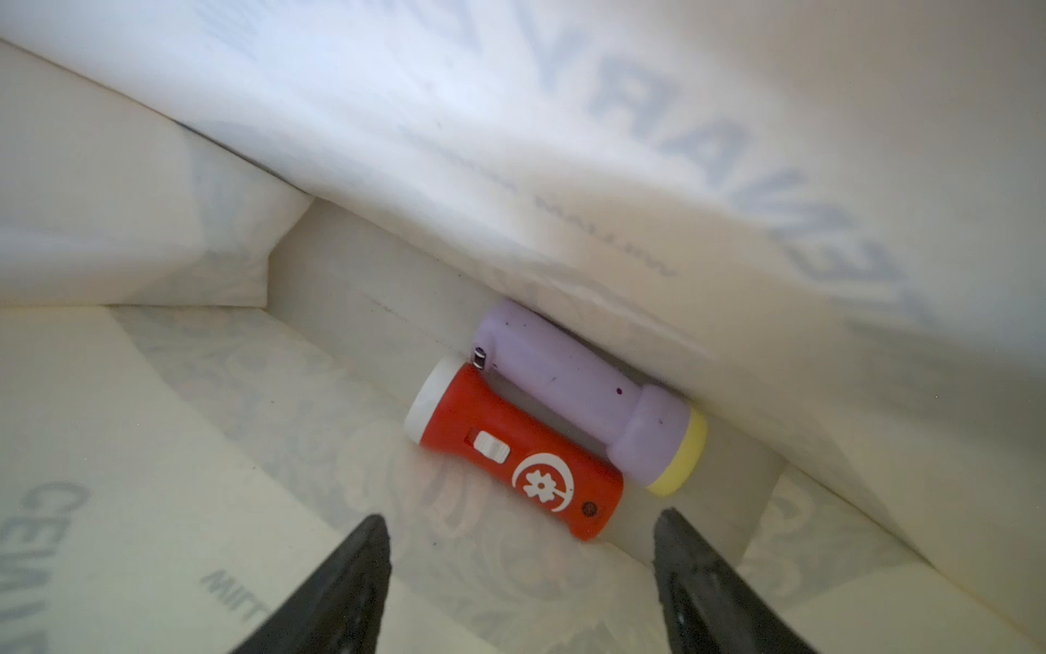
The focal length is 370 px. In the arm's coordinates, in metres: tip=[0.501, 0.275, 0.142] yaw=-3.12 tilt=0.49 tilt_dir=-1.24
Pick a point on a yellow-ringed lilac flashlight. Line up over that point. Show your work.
Yellow-ringed lilac flashlight: at (589, 397)
Going straight down, the gripper lands at: (552, 429)
Error right in the image ≈ 0.018 m
Error up in the image ≈ 0.019 m
Image right, in the arm's axes = (cos(yaw), sin(yaw)) = (cos(-3.12), sin(-3.12)) = (-1.000, -0.022)
Image up, in the arm's axes = (-sin(yaw), cos(yaw)) = (0.022, -1.000)
Move = error right × image right + error up × image up = 0.018 × (-1.000, -0.022) + 0.019 × (0.022, -1.000) = (-0.018, -0.019) m
Target = tip + move = (0.501, 0.275) + (-0.018, -0.019) = (0.483, 0.256) m
Length of the move = √((-0.018)² + (-0.019)²) = 0.026 m
Lined up already (within 0.02 m)? 0.026 ≥ 0.02, so no
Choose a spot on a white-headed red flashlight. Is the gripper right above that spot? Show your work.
White-headed red flashlight: at (511, 457)
Going straight down, the gripper lands at: (552, 429)
Error right in the image ≈ -0.020 m
Error up in the image ≈ -0.012 m
Image right, in the arm's axes = (cos(yaw), sin(yaw)) = (cos(-3.12), sin(-3.12)) = (-1.000, -0.022)
Image up, in the arm's axes = (-sin(yaw), cos(yaw)) = (0.022, -1.000)
Move = error right × image right + error up × image up = -0.020 × (-1.000, -0.022) + (-0.012) × (0.022, -1.000) = (0.020, 0.012) m
Target = tip + move = (0.501, 0.275) + (0.020, 0.012) = (0.521, 0.287) m
Length of the move = √(0.020² + 0.012²) = 0.023 m
Lined up (within 0.02 m)? 0.023 ≥ 0.02, so no
